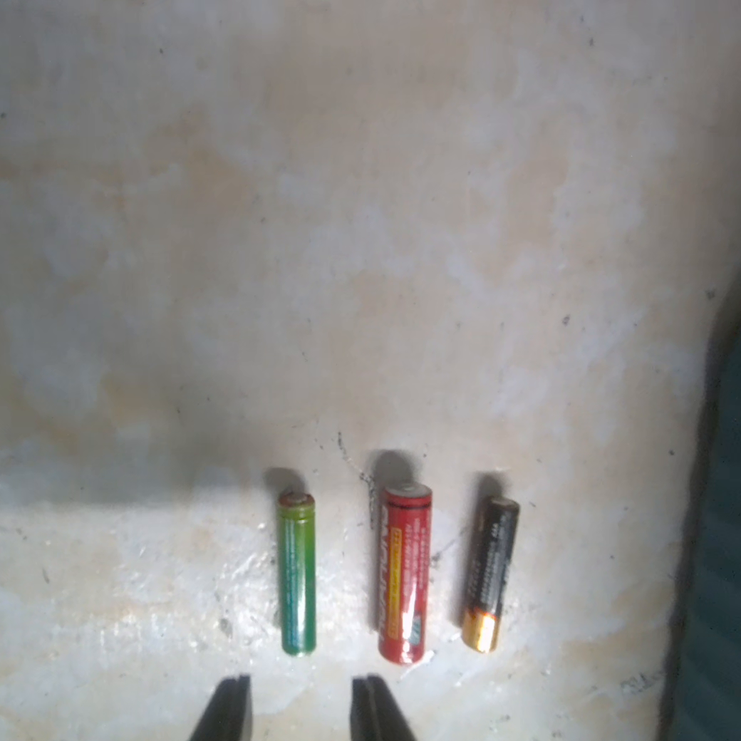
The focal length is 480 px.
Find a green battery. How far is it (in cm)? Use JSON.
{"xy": [295, 503], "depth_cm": 12.8}
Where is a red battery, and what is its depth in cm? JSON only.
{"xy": [404, 532], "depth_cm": 12.7}
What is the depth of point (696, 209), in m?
0.131
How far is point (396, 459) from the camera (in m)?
0.136
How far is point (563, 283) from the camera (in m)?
0.131
